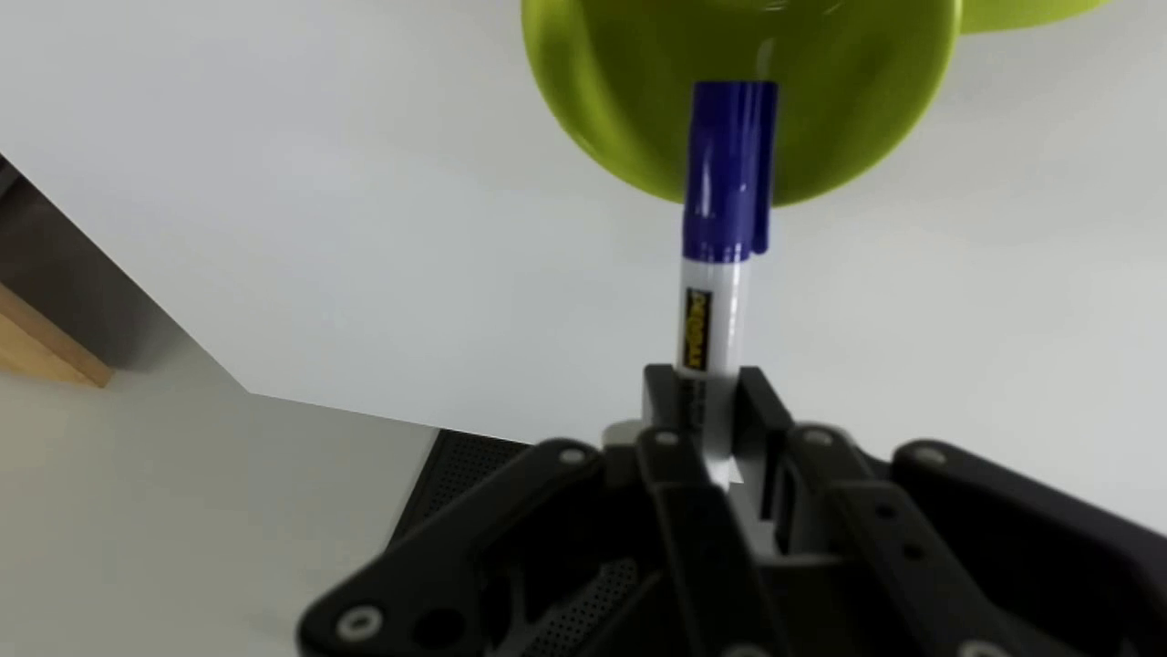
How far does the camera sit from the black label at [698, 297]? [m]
0.151 meters, roughly.
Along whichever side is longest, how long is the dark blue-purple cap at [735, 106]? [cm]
I'd guess 3.7 centimeters.
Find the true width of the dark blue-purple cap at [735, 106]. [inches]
Close to 0.7 inches.
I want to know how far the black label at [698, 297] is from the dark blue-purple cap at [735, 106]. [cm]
About 4.1 centimeters apart.
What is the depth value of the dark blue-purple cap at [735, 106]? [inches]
5.4 inches from the camera.
